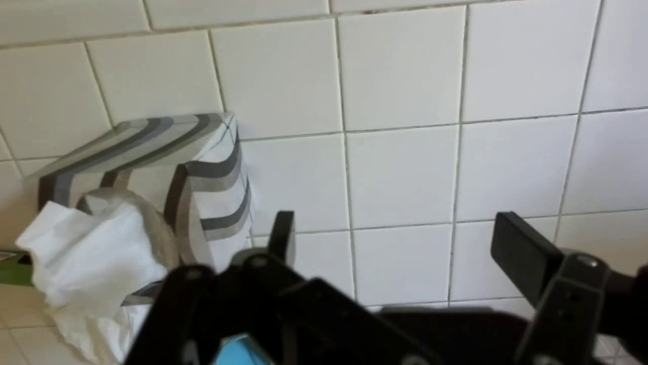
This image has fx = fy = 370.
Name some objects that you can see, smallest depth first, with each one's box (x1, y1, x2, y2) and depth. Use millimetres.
striped tissue box: [32, 113, 252, 271], 240 mm
green object: [0, 251, 33, 286], 408 mm

